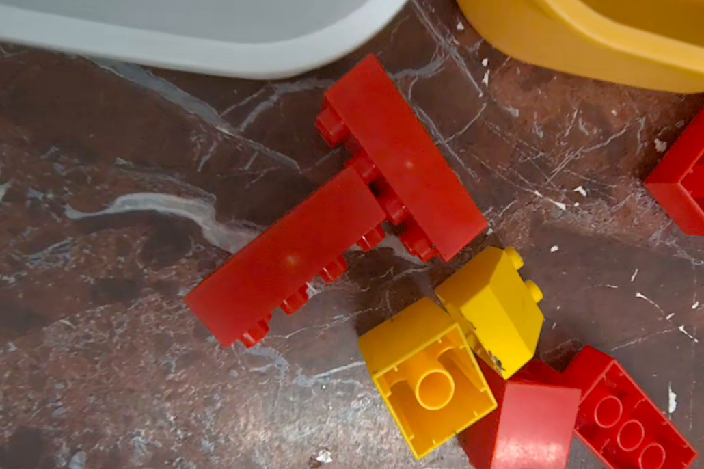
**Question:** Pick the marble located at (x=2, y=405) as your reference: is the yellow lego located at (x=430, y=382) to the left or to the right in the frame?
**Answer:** right

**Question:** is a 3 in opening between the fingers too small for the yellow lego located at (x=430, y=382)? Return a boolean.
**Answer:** false

